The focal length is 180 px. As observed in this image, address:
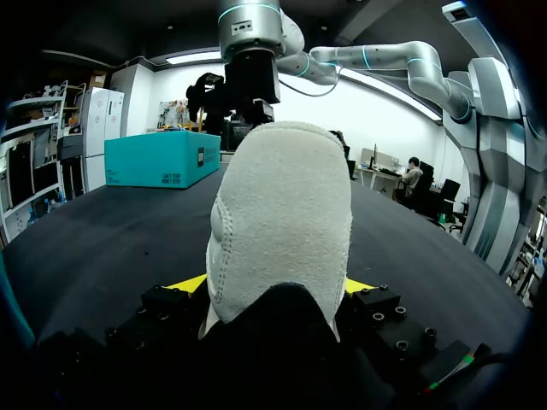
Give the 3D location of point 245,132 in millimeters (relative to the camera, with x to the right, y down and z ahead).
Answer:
(-391, -1151, 2531)

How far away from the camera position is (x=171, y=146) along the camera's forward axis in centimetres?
35.6

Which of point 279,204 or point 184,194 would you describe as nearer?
point 279,204

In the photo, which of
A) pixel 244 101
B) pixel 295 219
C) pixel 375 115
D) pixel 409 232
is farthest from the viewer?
pixel 375 115

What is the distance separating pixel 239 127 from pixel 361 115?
7.721 ft

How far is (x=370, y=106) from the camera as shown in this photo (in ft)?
9.18

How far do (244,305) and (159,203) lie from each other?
0.31 meters

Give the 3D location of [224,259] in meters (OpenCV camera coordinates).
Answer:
(-0.019, 0.020, 0.069)

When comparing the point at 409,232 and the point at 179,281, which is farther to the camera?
the point at 409,232

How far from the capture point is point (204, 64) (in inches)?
95.96

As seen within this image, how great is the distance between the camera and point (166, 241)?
0.617ft

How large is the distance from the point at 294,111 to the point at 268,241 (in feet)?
10.78

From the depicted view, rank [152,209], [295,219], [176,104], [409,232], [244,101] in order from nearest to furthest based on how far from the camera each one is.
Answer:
[295,219] < [244,101] < [152,209] < [409,232] < [176,104]

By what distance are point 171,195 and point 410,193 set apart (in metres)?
3.41

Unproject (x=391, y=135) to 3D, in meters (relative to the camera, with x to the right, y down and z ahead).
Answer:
(2.556, -1.574, 2.986)

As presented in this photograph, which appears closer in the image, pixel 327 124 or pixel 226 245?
pixel 226 245

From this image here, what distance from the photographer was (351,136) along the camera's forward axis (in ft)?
9.85

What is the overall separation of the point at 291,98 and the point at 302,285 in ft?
11.00

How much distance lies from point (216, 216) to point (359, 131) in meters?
3.69

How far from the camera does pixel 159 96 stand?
8.346ft

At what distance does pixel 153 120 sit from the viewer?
268.1cm

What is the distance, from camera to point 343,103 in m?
2.79

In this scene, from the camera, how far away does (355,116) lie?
2.88 metres
